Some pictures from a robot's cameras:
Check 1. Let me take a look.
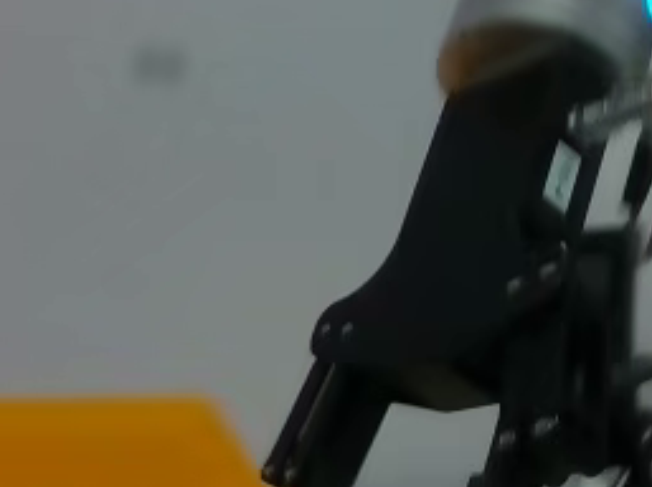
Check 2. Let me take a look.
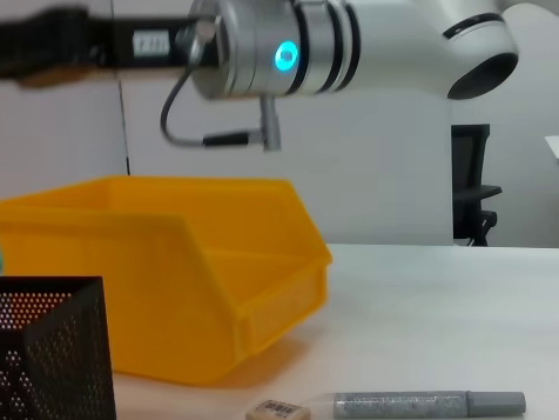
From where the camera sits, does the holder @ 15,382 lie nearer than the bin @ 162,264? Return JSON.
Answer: {"answer": true}
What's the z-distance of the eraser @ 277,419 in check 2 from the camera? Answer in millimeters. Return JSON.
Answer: {"answer_mm": 407}
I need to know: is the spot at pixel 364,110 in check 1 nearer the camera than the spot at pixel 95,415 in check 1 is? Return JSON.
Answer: {"answer": false}
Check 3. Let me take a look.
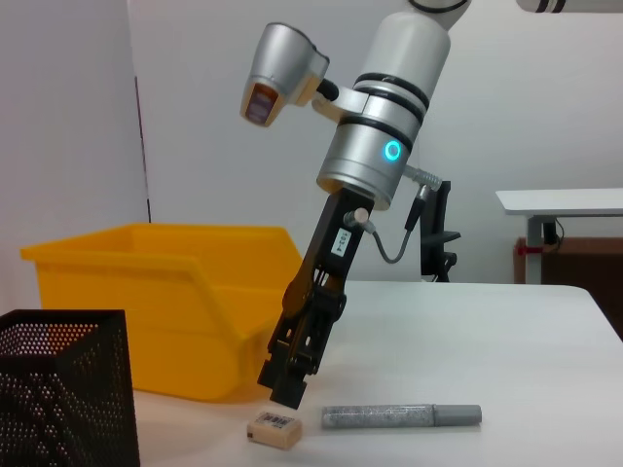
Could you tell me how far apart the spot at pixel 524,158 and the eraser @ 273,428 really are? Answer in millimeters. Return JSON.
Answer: {"answer_mm": 2404}
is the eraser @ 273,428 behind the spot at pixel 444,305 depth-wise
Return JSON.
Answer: {"answer": false}
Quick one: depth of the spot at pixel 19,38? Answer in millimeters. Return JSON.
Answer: {"answer_mm": 627}
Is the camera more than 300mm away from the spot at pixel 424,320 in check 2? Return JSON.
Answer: {"answer": true}
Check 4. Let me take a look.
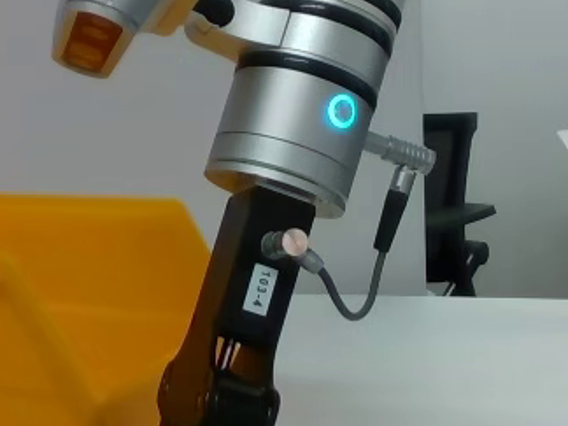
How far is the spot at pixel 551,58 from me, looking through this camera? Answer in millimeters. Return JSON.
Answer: {"answer_mm": 2619}
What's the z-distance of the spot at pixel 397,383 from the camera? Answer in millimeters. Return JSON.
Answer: {"answer_mm": 618}
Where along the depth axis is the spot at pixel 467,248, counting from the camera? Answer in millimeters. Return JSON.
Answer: {"answer_mm": 1775}
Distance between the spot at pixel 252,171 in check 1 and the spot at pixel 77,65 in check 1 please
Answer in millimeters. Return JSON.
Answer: {"answer_mm": 117}
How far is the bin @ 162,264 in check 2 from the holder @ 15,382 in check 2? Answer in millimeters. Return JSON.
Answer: {"answer_mm": 166}
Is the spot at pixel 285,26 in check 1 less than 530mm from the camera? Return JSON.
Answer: {"answer": false}
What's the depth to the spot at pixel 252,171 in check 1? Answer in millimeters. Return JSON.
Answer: {"answer_mm": 862}
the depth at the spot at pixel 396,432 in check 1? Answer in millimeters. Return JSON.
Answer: {"answer_mm": 865}
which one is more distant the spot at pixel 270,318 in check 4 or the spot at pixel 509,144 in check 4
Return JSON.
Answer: {"answer": "spot at pixel 509,144 in check 4"}
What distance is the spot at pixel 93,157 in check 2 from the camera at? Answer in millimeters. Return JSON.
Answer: {"answer_mm": 832}
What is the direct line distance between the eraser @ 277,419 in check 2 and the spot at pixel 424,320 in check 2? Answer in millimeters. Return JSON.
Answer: {"answer_mm": 208}
